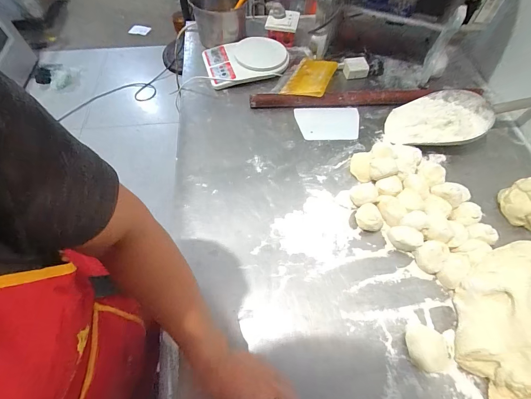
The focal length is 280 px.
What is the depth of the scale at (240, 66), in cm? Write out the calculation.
Opposite edges: (206, 70), (288, 51)
Physical size ≈ 22.5 cm
Size in the image = √((288 - 206)² + (70 - 51)²) = 84 px
Distance from the camera = focal length · physical size / size in the image = 280 · 22.5 / 84 = 75.0 cm
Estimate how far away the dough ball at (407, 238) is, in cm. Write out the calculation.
Opposite edges: (386, 232), (423, 242)
Physical size ≈ 7.0 cm
Size in the image = √((423 - 386)² + (242 - 232)²) = 38 px
Distance from the camera = focal length · physical size / size in the image = 280 · 7.0 / 38 = 51.6 cm
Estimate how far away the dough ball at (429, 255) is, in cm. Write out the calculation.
Opposite edges: (419, 268), (444, 243)
Physical size ≈ 6.1 cm
Size in the image = √((444 - 419)² + (268 - 243)²) = 35 px
Distance from the camera = focal length · physical size / size in the image = 280 · 6.1 / 35 = 48.8 cm
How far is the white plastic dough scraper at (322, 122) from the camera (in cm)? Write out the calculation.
Opposite edges: (296, 122), (359, 121)
Physical size ≈ 14.8 cm
Size in the image = √((359 - 296)² + (122 - 121)²) = 63 px
Distance from the camera = focal length · physical size / size in the image = 280 · 14.8 / 63 = 65.8 cm
